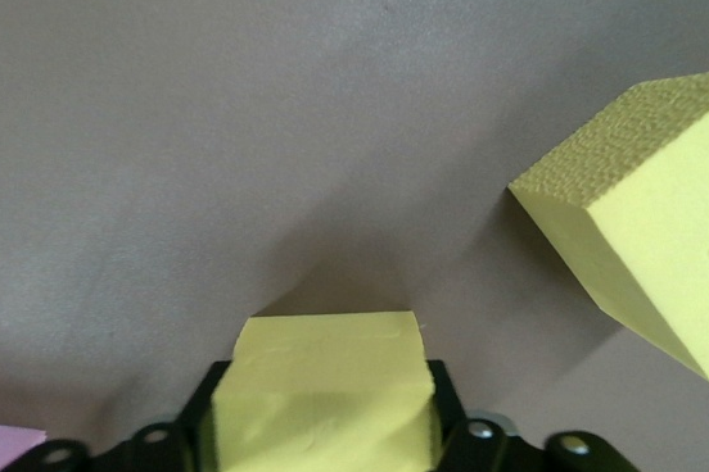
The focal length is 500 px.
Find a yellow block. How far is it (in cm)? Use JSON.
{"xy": [323, 400], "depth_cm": 12.8}
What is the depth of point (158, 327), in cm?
18.4
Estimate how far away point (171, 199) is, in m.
0.178
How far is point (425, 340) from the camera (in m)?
0.189
